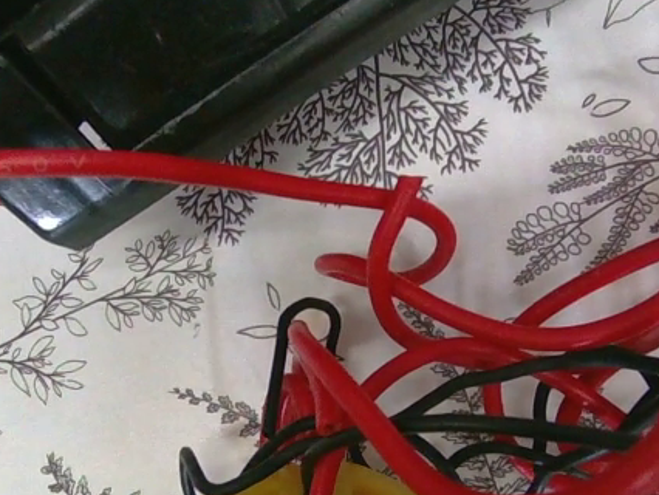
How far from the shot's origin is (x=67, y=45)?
0.073 meters

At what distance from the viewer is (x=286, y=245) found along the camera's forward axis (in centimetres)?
10.8

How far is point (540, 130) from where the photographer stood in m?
0.105

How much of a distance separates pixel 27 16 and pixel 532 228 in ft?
0.265

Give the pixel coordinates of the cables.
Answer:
[546, 370]

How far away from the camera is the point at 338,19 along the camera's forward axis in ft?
0.257

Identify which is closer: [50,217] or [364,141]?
[50,217]

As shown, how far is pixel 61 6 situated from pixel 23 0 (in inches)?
1.51

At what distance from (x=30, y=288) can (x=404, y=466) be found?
8.6cm

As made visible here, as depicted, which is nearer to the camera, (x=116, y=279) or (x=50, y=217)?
(x=50, y=217)

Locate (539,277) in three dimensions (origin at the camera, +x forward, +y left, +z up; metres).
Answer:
(0.101, -0.035, -0.005)

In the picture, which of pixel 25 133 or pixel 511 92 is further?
pixel 511 92

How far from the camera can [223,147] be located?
8.4 centimetres

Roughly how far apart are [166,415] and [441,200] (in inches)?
2.45

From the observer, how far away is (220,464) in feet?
0.340

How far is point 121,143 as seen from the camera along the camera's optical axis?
8.0 centimetres

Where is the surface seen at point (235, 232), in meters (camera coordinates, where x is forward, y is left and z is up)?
(0.110, 0.017, 0.003)

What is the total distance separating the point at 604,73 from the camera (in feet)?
0.344
